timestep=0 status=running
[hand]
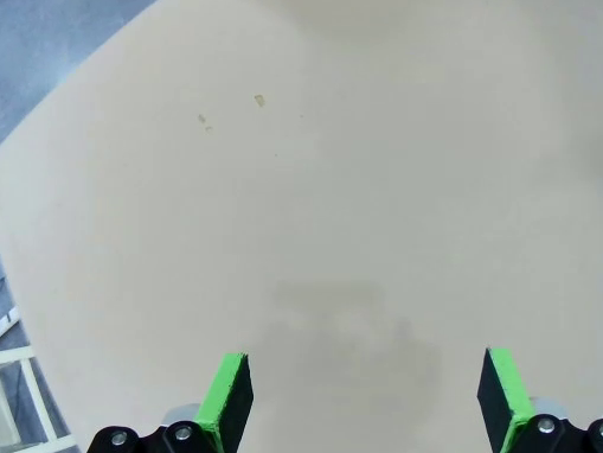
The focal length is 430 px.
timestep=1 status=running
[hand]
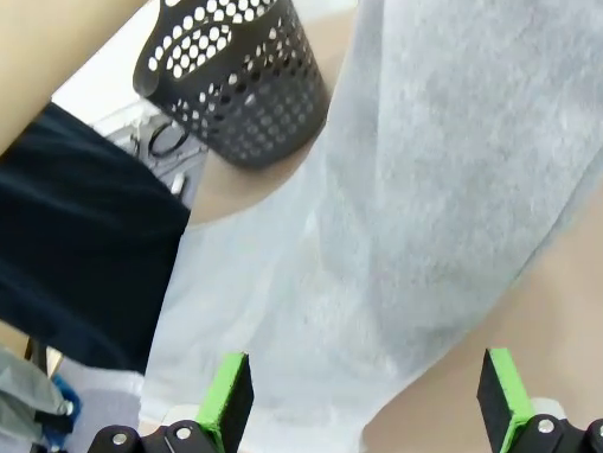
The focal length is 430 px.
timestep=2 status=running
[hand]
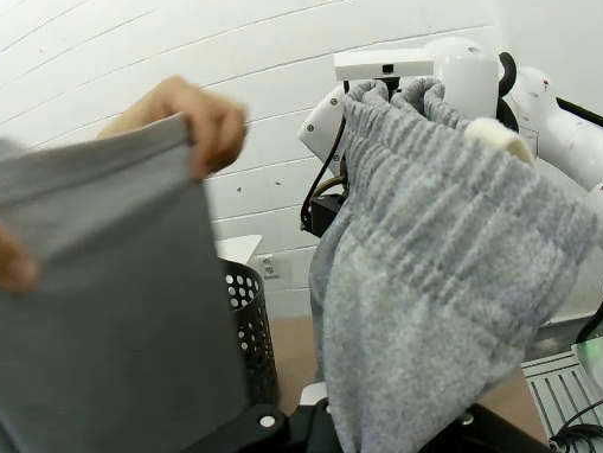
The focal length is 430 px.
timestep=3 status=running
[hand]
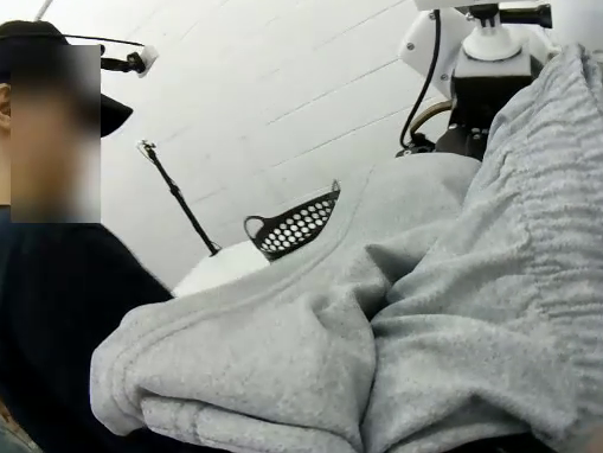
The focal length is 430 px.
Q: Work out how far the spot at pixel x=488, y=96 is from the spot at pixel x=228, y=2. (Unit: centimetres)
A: 161.2
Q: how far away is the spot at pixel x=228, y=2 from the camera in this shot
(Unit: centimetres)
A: 155.5
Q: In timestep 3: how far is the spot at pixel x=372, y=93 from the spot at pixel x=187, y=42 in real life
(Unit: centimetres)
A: 83.3
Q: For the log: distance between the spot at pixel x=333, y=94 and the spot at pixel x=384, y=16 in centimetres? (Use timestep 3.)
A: 37.2
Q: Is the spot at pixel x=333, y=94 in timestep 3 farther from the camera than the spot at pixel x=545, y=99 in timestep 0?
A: Yes.
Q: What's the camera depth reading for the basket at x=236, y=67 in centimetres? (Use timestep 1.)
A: 44.0
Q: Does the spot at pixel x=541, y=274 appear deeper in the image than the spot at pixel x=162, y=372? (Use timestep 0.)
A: No.
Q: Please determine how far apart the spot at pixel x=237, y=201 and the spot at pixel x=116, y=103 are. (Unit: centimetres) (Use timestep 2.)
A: 67.5
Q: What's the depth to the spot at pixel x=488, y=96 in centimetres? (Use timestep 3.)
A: 23.2
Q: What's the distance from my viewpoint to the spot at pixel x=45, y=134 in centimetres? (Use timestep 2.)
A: 173.9
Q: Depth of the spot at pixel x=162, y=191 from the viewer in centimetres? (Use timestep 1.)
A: 62.0
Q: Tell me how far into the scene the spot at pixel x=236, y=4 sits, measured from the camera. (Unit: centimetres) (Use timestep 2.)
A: 147.1
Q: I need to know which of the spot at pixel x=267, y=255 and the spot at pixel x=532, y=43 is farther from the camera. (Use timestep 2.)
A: spot at pixel x=267, y=255
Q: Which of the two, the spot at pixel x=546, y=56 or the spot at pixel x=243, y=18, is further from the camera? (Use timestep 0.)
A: spot at pixel x=243, y=18
